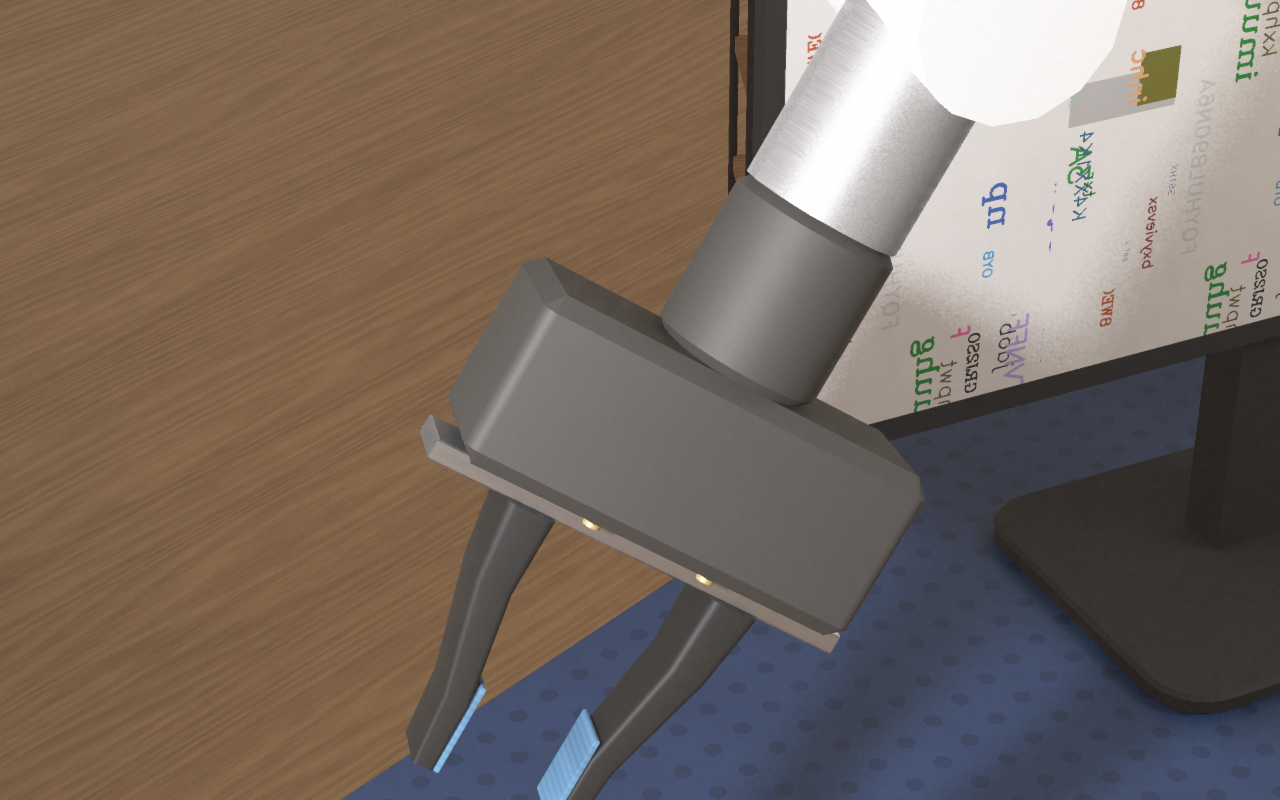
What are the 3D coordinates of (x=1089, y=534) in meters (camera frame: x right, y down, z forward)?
(0.210, 0.063, 1.210)

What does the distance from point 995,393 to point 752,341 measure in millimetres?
447

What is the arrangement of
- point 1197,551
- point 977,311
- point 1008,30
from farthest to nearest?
1. point 1197,551
2. point 977,311
3. point 1008,30

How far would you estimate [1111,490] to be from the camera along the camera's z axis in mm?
1241

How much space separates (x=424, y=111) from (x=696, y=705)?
273.1 centimetres

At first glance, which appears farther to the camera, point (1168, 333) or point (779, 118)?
point (1168, 333)

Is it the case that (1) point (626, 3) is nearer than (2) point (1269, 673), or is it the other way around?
(2) point (1269, 673)

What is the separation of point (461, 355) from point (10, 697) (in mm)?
786

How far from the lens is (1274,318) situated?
3.692 feet

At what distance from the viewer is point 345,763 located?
2.537 metres

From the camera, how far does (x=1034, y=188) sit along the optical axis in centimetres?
102.9

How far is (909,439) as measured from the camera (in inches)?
51.11

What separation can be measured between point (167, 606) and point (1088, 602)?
1745 mm

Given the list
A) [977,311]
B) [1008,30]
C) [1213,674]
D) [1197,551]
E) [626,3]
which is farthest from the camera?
[626,3]

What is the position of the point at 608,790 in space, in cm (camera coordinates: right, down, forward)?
(-1.3, 16.2, 107.4)

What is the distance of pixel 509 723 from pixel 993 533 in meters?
0.259

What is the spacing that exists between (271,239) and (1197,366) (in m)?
2.241

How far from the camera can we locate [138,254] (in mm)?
3414

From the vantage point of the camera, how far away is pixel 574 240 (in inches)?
135.40

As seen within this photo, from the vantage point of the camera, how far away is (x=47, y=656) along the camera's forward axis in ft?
8.808

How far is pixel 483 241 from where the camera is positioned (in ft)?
11.281

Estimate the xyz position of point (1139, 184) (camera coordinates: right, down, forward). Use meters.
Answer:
(0.203, -0.087, 1.053)
